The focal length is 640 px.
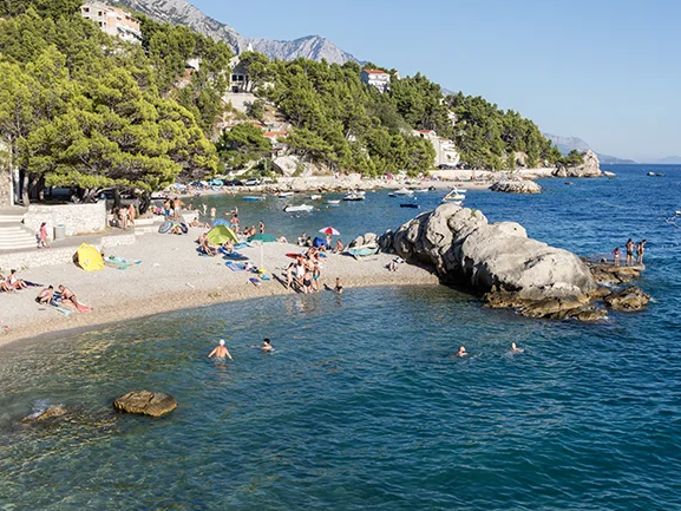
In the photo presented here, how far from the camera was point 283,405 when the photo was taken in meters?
20.9

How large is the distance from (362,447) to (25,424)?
9.78 m

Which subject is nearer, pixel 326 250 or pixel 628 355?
pixel 628 355

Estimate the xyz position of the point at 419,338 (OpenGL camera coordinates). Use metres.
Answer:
(3.47, -3.64, -28.54)

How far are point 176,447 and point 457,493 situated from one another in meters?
7.59

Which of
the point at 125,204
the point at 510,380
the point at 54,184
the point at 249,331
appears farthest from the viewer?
the point at 125,204

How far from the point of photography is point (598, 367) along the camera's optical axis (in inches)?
996

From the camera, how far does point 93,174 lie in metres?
42.6

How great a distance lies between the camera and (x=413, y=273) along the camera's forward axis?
40.4 metres

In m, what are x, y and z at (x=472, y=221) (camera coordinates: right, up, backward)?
(8.31, 2.16, -40.98)

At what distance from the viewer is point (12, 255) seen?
104 feet

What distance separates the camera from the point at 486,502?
1570cm

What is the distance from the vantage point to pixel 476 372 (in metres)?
24.5

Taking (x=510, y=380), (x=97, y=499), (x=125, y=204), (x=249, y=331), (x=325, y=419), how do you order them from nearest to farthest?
(x=97, y=499)
(x=325, y=419)
(x=510, y=380)
(x=249, y=331)
(x=125, y=204)

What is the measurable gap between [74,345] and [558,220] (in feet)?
212

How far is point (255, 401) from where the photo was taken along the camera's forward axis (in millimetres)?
21037

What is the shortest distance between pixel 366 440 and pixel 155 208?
41.5 metres

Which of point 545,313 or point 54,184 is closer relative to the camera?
point 545,313

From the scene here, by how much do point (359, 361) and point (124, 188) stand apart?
2841cm

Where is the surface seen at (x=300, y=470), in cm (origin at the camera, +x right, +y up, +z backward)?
(-105, -560, -1681)

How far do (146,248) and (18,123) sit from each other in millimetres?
14182

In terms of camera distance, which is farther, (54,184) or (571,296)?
(54,184)

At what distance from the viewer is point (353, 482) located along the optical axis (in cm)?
1632
